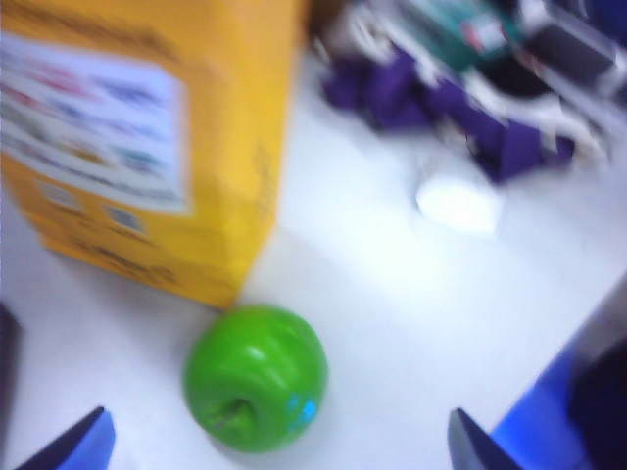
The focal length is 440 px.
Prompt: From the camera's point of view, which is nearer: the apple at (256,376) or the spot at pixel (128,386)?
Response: It looks like the apple at (256,376) is nearer.

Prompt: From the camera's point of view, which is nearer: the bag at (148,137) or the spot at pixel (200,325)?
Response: It looks like the bag at (148,137) is nearer.

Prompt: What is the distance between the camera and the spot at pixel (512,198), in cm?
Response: I'd say 44.4 centimetres.

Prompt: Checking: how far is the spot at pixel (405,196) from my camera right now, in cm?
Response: About 42.4 centimetres from the camera.

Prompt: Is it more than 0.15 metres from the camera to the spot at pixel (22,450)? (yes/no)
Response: Yes

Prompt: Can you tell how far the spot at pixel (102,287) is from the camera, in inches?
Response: 12.8 inches, roughly.

